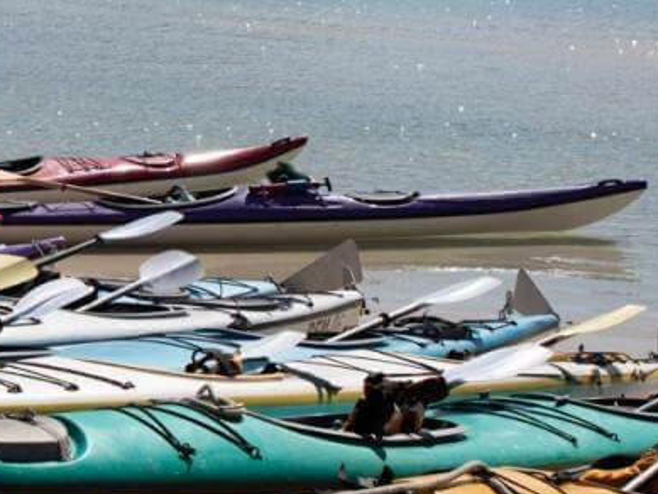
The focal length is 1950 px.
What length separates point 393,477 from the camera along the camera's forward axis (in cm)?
536

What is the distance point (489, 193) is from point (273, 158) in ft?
5.40

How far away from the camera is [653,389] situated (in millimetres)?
7400

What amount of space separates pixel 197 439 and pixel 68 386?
986mm

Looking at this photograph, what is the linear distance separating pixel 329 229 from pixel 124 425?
6.55 metres

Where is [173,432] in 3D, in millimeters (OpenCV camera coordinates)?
(-419, 500, 5324)

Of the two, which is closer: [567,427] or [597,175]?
[567,427]

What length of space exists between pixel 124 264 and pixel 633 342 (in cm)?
323

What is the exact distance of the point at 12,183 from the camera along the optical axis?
38.2 feet

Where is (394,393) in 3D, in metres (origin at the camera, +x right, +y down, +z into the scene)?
(0.19, 0.42, 5.62)

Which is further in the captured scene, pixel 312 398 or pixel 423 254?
pixel 423 254

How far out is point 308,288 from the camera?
920 centimetres

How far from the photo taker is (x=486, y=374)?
19.5 ft

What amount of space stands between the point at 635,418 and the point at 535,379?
0.99 metres

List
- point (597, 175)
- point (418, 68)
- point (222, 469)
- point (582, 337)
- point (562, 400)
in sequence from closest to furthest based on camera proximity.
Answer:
point (222, 469) < point (562, 400) < point (582, 337) < point (597, 175) < point (418, 68)

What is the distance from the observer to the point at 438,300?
7.80m

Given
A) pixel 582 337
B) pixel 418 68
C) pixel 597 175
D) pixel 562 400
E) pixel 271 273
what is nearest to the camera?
pixel 562 400

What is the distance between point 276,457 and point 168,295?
10.2 feet

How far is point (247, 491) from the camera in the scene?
5.26 meters

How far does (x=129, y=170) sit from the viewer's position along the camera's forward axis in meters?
12.3

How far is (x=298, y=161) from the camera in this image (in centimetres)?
1546

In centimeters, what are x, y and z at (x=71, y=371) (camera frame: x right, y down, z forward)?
(-83, 40, 636)
